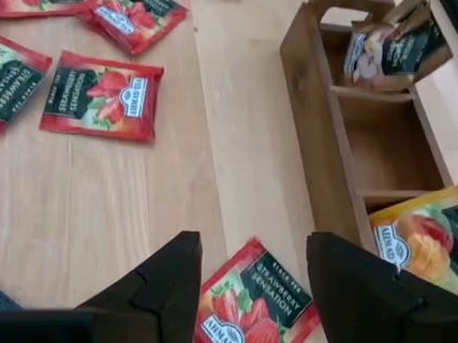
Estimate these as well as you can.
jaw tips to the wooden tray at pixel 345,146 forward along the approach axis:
4.5 in
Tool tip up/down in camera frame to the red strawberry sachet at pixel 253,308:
down
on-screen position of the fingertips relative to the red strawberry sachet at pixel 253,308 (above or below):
above
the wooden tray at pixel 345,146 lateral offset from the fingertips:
right 2.7 in
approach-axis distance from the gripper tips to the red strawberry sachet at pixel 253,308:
2.7 in
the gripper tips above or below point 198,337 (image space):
above
